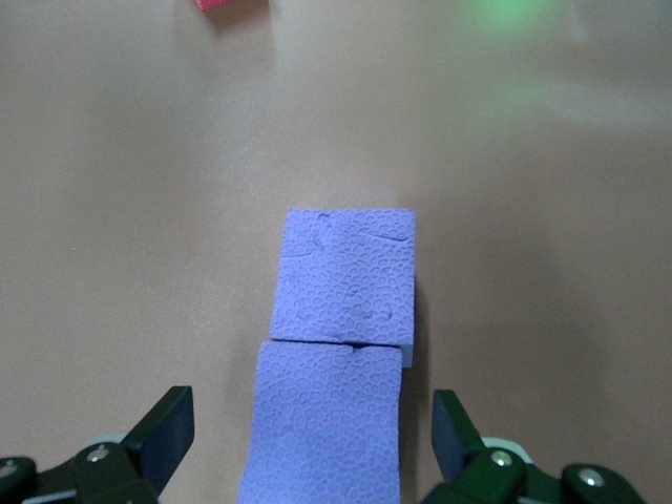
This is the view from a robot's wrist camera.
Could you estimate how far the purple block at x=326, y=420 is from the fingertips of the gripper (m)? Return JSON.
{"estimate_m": 0.014}
